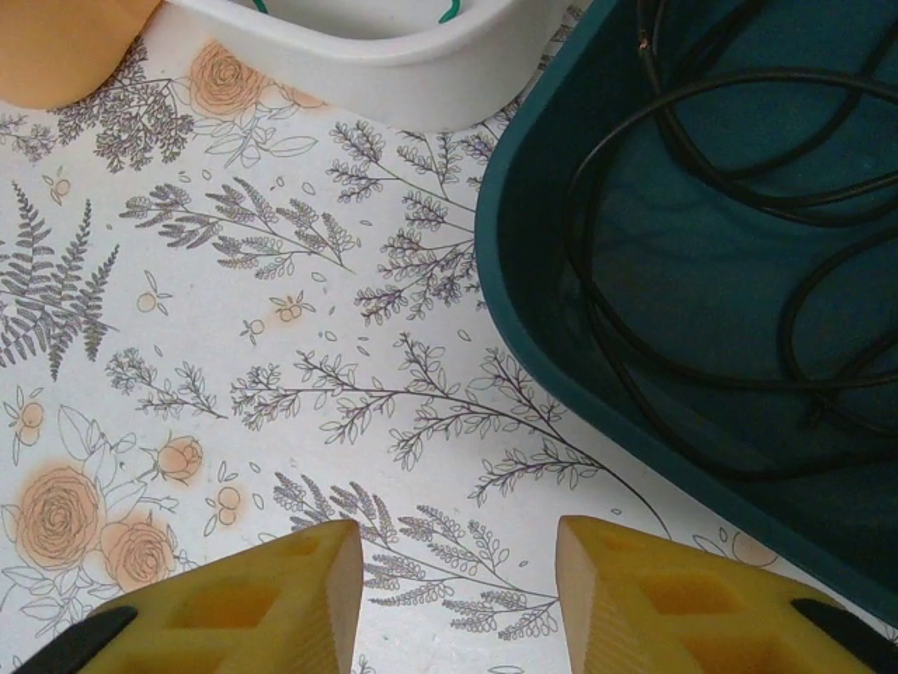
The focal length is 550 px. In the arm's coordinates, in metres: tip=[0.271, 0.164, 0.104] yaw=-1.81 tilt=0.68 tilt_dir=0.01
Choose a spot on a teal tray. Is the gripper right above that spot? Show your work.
Teal tray: pixel (533, 281)
Going straight down, the gripper lands at: (513, 501)
Error right in the picture ≈ 0.012 m
Error up in the picture ≈ 0.067 m
Picture right, in the arm's axes = (cos(yaw), sin(yaw)) = (cos(-1.81), sin(-1.81)) = (-0.237, -0.972)
Picture up, in the arm's axes = (-sin(yaw), cos(yaw)) = (0.972, -0.237)
Move = error right × picture right + error up × picture up = 0.012 × (-0.237, -0.972) + 0.067 × (0.972, -0.237) = (0.062, -0.028) m
Goal = tip + move = (0.271, 0.164) + (0.062, -0.028) = (0.333, 0.136) m
Length of the move = √(0.062² + (-0.028)²) = 0.068 m
Lined up (within 0.02 m)? 0.068 ≥ 0.02, so no
